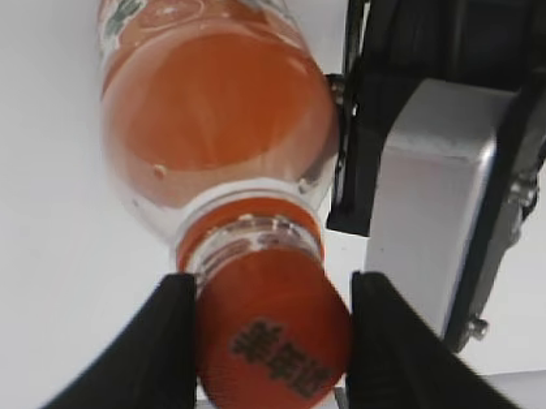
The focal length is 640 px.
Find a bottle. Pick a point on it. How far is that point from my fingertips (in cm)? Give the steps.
Where the fingertips would meet: at (275, 329), depth ≈ 12.1 cm
Bottle: at (207, 102), depth ≈ 14.1 cm
Forward = object depth - fingertip depth = 14.1 - 12.1 = 2.0 cm
Right of the fingertips ≈ -1.5 cm
Down from the fingertips ≈ -4.6 cm
Straight-line distance = √(forward² + right² + down²) = √(2.0² + (-1.5)² + (-4.6)²) = 5.2 cm
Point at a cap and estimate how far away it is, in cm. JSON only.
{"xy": [269, 351], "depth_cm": 10.8}
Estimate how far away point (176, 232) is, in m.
0.139
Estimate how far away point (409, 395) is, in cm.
8.1
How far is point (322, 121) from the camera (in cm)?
15.3
